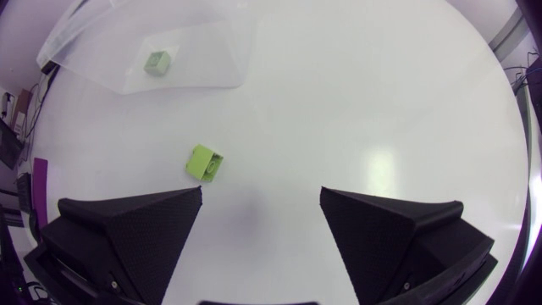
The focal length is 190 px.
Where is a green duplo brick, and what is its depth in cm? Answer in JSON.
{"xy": [204, 163], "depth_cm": 17.5}
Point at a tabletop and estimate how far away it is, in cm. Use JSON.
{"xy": [356, 101], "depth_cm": 20.5}
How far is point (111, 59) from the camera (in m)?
0.14
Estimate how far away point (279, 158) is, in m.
0.20
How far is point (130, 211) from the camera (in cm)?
4.7
